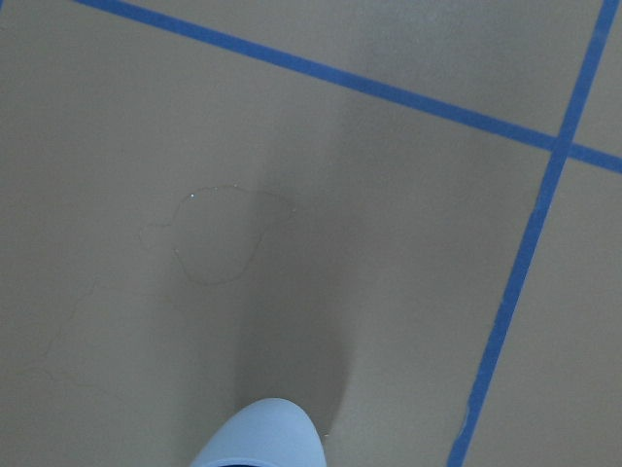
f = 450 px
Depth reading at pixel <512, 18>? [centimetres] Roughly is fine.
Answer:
29 cm
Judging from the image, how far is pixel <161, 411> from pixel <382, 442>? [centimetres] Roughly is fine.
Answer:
15 cm
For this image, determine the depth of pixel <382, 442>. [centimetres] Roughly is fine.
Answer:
30 cm
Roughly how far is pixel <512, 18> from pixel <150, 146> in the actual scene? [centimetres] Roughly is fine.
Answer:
26 cm
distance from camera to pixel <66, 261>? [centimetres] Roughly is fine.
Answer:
31 cm
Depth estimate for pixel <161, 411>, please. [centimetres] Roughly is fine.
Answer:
31 cm
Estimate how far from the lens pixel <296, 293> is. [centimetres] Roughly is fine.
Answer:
30 cm
